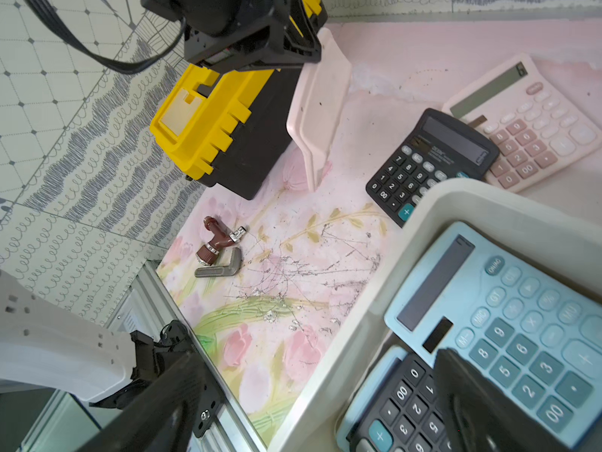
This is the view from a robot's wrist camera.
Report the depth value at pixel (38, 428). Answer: 667 millimeters
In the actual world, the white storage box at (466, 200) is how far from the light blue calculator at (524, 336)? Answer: 111 millimeters
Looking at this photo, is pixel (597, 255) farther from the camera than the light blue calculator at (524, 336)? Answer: no
